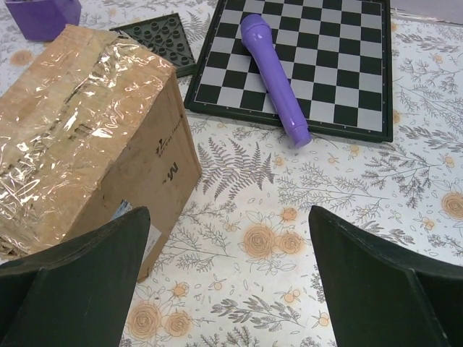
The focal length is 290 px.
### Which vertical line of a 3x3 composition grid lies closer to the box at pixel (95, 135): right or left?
left

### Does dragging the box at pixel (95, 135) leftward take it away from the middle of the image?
yes

